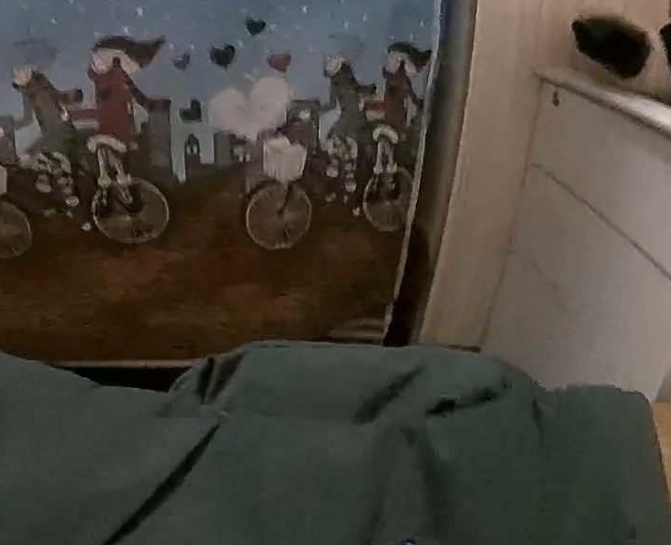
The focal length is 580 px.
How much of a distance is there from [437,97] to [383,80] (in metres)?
0.099

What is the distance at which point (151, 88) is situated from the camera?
62.4cm

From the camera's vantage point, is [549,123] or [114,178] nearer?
[114,178]

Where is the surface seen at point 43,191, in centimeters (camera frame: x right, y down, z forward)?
(-34.6, -10.9, 63.7)

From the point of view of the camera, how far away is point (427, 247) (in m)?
0.900

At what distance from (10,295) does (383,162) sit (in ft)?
1.778

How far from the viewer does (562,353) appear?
0.741 meters

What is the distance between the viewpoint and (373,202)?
2.683 feet

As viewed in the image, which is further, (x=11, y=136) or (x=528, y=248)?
(x=528, y=248)

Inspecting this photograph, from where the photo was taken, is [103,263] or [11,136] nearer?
[11,136]

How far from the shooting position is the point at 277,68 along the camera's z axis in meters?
0.668

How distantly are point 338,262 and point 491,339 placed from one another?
1.024ft

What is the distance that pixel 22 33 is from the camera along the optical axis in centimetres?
54.4

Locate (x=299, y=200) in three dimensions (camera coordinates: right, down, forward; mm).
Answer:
(-45, -94, 763)

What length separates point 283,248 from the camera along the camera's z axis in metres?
0.788

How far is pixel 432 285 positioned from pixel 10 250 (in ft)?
2.076

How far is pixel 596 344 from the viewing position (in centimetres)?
66.6

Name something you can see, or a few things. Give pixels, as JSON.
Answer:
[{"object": "jacket", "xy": [515, 494]}]
